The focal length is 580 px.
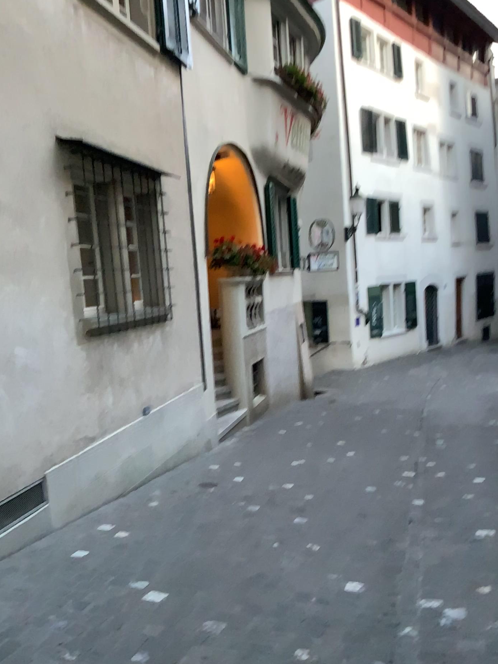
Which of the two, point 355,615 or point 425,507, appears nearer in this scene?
point 355,615

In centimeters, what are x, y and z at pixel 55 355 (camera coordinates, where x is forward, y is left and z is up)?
(409, 138, -17)

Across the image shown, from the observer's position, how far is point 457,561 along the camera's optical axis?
11.6 feet

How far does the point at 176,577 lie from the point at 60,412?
153 cm

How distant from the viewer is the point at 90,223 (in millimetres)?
4536

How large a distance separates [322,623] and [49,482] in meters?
2.14

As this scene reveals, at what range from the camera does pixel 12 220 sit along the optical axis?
12.0ft

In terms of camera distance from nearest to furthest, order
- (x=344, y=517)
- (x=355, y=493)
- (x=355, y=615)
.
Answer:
(x=355, y=615), (x=344, y=517), (x=355, y=493)

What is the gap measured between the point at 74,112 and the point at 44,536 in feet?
10.2

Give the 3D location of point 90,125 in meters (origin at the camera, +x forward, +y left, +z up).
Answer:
(4.61, 1.27, 1.65)

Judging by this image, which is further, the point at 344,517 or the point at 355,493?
the point at 355,493

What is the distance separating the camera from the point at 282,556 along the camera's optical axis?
11.8 ft

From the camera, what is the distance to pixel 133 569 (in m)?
3.35

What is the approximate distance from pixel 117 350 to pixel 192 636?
9.16 ft

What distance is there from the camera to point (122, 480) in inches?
194

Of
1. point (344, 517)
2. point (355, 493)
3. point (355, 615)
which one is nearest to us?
point (355, 615)

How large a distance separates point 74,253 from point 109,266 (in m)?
0.48

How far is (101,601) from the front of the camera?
2932 mm

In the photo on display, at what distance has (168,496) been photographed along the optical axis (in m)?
4.85

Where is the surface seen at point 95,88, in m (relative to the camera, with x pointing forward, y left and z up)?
(4.71, 1.26, 2.00)

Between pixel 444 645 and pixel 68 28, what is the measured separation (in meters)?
4.73

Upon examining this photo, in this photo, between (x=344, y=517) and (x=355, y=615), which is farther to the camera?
(x=344, y=517)

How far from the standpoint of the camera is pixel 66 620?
2729 millimetres
